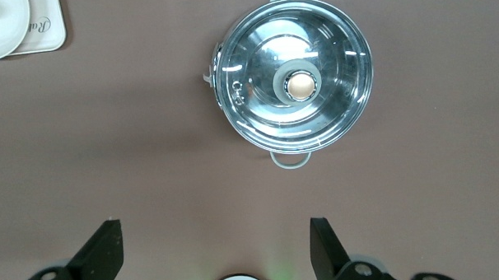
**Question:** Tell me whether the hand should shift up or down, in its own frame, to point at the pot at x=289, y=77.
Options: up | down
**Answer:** up

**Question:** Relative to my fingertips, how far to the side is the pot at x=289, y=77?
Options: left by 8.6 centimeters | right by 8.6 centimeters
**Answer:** right by 8.6 centimeters

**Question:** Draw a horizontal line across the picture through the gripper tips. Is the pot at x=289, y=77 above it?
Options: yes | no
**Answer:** yes

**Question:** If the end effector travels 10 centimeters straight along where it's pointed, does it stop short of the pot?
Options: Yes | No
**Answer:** Yes

